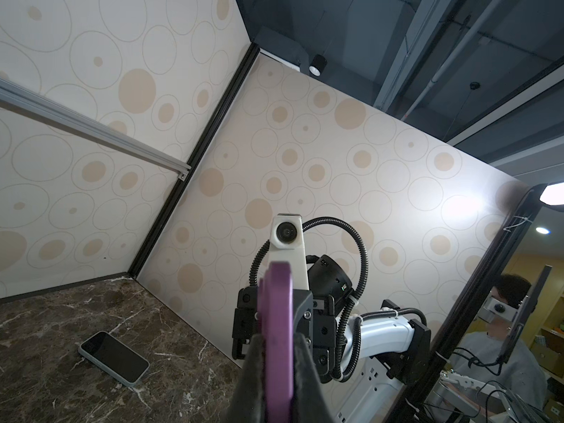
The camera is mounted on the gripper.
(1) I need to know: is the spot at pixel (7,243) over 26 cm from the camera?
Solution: Yep
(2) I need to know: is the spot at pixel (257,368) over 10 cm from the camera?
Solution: Nope
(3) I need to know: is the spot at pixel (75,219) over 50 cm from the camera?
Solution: Yep
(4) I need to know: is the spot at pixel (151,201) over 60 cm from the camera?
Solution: Yep
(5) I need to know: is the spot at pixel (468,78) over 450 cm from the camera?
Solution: Nope
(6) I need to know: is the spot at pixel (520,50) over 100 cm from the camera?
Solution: Yep
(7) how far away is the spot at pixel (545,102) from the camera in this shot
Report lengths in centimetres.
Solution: Approx. 219.5 cm
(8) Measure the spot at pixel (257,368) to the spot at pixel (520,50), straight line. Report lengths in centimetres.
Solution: Approx. 328.8 cm
